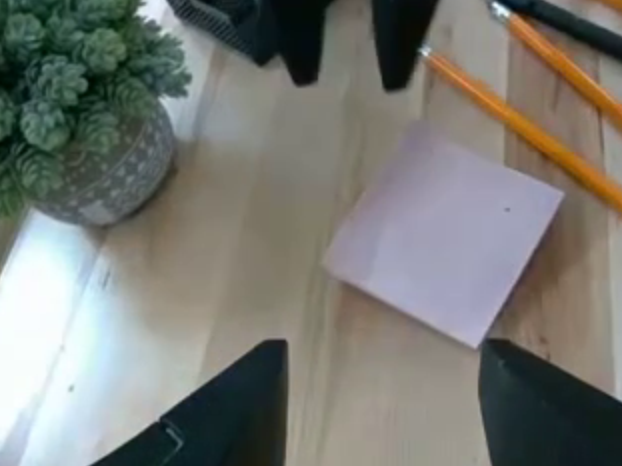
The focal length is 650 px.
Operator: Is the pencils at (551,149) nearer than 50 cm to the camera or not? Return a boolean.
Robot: True
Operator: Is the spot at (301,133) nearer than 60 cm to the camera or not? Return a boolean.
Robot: True
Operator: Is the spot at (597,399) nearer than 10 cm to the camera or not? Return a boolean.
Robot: True
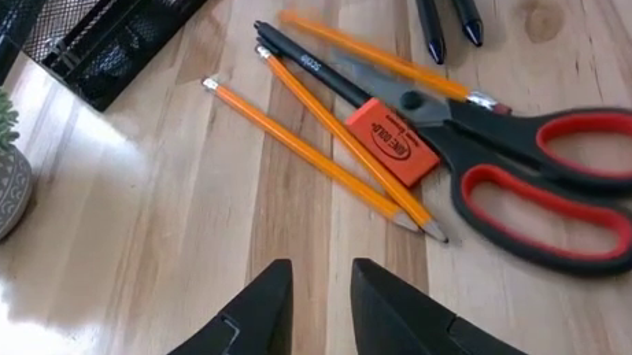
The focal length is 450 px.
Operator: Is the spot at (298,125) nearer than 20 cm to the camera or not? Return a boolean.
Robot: False
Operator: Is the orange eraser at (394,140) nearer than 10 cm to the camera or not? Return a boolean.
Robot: False
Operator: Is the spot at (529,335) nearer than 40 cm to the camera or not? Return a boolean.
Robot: True
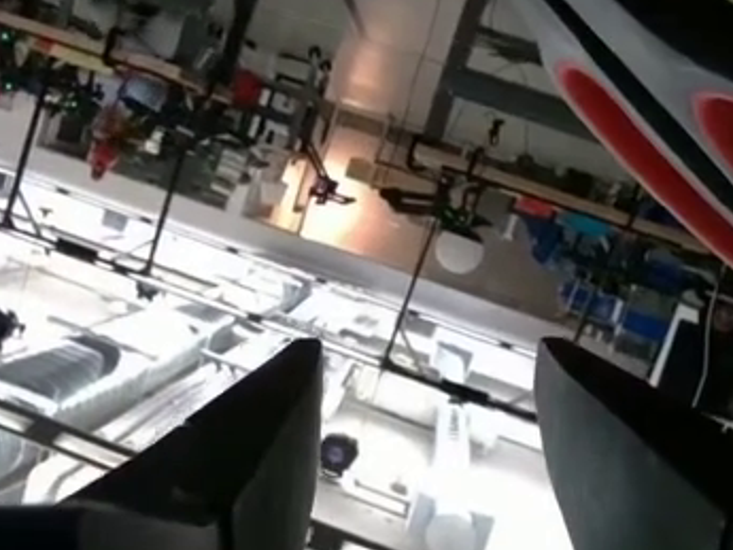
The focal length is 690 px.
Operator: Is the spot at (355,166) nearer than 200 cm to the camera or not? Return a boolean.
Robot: False
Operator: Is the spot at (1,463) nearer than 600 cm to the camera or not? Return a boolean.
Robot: True
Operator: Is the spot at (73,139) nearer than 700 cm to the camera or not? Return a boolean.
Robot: True
